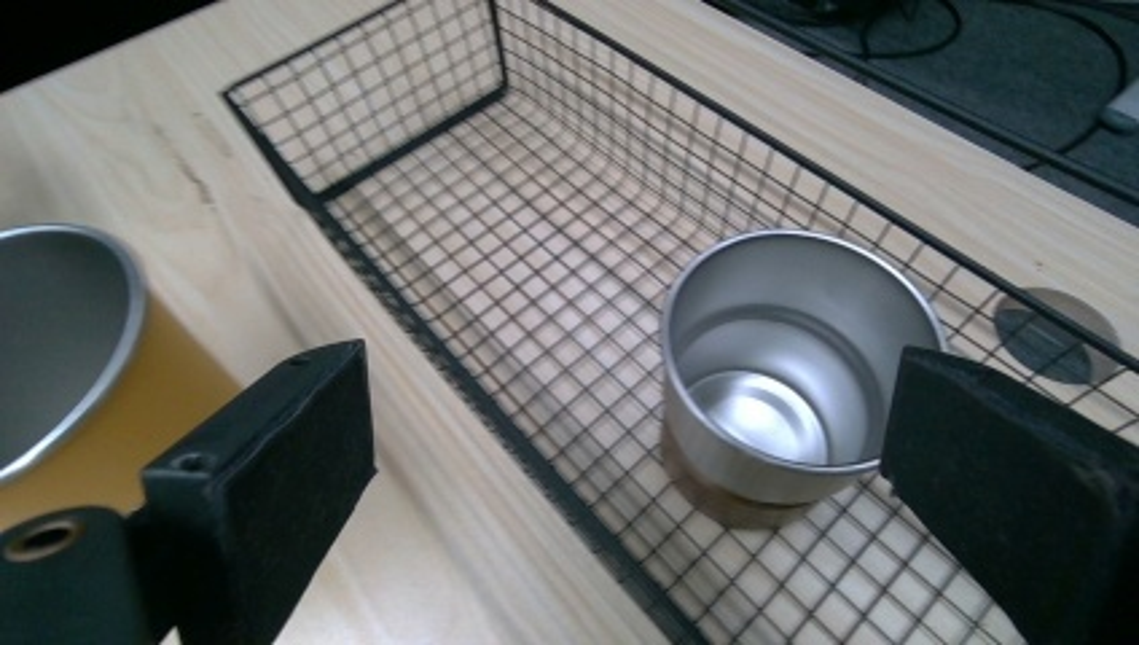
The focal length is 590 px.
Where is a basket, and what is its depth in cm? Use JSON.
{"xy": [517, 173], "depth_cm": 32.6}
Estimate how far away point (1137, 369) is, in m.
0.167
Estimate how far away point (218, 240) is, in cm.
31.5
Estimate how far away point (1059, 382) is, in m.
0.240
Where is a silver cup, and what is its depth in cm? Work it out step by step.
Pixel: (793, 321)
Edge pixels: (702, 507), (848, 244)
Size in pixels = √((848 − 702)² + (507 − 244)²) = 301 px
True size ≈ 10.0 cm
Depth = focal length × true size ÷ size in pixels = 590 × 10.0 ÷ 301 = 19.6 cm
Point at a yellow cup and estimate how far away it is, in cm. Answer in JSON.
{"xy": [111, 382], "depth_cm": 14.0}
